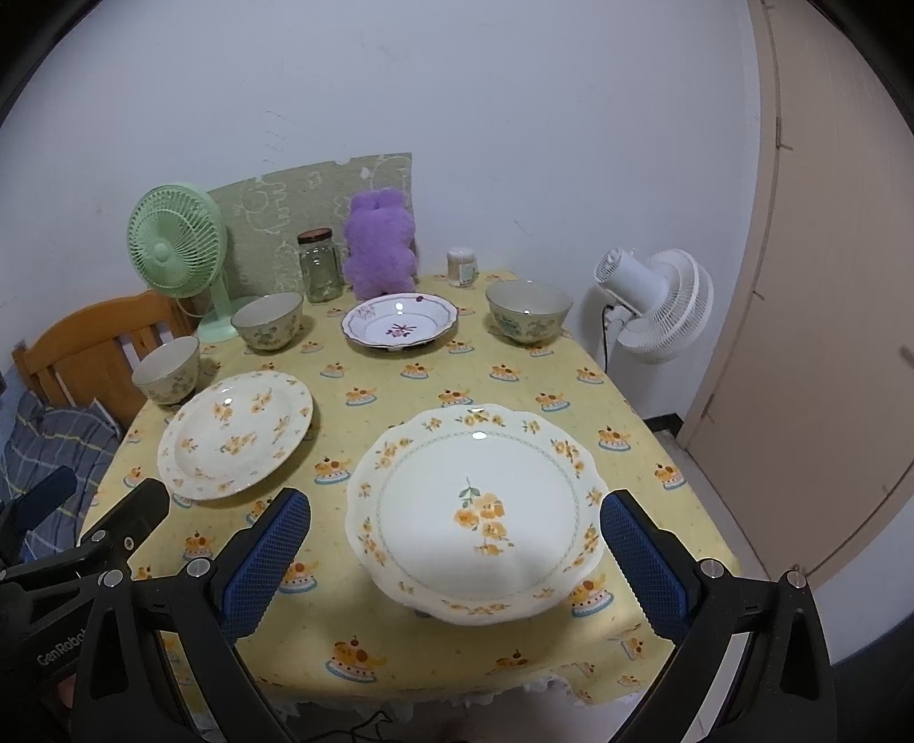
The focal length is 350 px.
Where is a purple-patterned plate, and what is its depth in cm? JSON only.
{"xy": [400, 326], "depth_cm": 55.1}
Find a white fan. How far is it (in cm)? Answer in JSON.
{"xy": [657, 303], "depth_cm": 66.4}
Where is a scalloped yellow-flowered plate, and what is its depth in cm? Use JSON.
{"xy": [477, 512], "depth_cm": 28.8}
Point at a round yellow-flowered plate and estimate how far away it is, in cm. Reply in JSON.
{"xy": [235, 433], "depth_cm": 36.3}
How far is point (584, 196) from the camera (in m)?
0.698
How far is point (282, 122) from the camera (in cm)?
48.3
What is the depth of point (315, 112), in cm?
48.9
